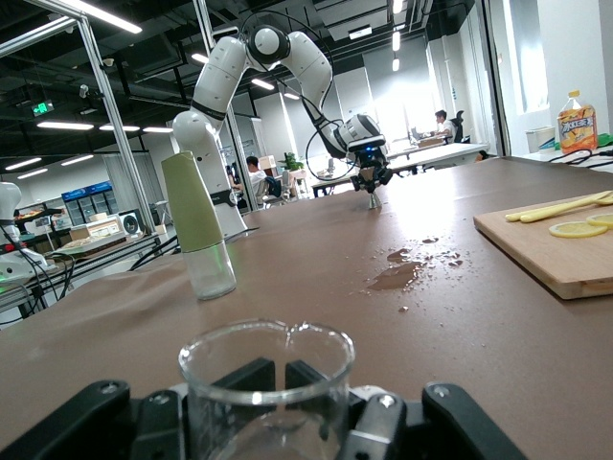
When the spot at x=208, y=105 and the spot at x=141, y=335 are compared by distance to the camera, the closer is the spot at x=141, y=335.
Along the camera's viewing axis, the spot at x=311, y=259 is 69.2 cm out.
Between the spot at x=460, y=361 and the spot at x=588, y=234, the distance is 26.2 cm.
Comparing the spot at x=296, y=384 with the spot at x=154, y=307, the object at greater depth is the spot at x=154, y=307.
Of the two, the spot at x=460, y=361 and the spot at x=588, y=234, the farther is the spot at x=588, y=234.
